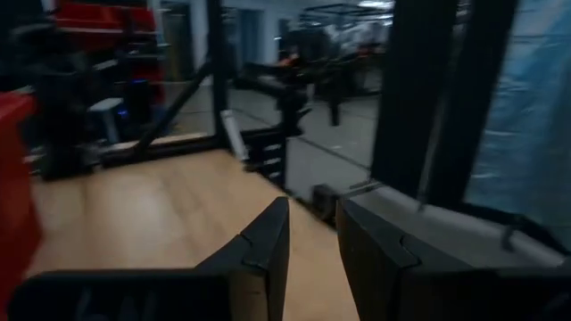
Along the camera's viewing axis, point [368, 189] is 263.8 cm out.
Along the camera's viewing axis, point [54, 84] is 44.4 cm out.
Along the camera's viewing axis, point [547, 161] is 172.2 cm out.
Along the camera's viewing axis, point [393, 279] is 6.2 cm out.
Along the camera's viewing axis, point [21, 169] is 37.1 cm out.
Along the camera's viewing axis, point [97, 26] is 352.7 cm out.
